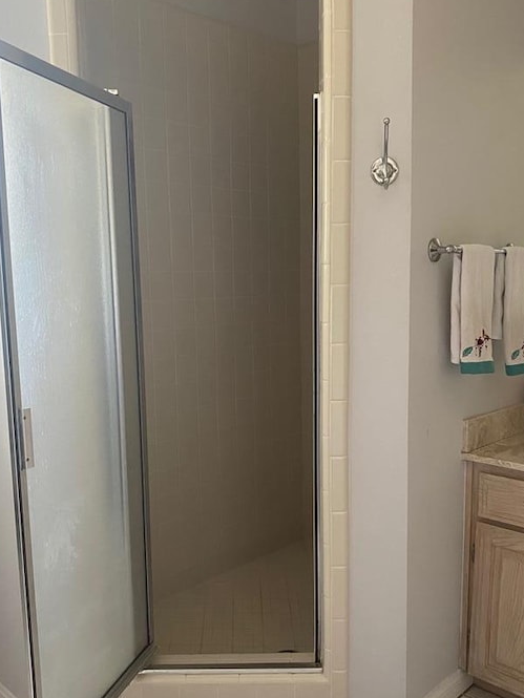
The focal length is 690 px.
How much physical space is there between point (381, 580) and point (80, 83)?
1.58m

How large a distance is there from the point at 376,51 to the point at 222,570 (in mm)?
2169

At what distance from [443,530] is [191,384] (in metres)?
1.24

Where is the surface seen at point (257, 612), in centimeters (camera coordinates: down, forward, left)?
(101, 261, 2)

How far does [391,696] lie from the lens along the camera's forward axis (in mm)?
2047

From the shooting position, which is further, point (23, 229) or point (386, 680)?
point (386, 680)

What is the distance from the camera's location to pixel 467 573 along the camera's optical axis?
2.24m

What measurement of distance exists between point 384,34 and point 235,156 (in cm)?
122

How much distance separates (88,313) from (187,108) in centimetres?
137

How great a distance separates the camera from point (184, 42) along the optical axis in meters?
2.80

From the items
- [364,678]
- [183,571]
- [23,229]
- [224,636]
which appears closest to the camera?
[23,229]

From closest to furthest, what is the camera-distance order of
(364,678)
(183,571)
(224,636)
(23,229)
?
(23,229) < (364,678) < (224,636) < (183,571)

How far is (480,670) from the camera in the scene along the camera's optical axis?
2225mm

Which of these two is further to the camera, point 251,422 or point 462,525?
point 251,422

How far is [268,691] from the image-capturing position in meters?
2.01

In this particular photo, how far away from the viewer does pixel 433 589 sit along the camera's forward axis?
7.02 feet

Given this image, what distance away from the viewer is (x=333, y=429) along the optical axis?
1.95 metres

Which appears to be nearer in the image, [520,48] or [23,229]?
[23,229]

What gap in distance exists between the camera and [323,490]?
6.50ft

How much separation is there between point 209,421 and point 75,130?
1.57m

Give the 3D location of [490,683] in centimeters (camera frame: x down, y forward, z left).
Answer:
(109, 223, -75)

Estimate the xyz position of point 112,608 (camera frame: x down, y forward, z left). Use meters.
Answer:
(0.73, 1.90, 0.42)

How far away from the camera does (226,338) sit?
120 inches
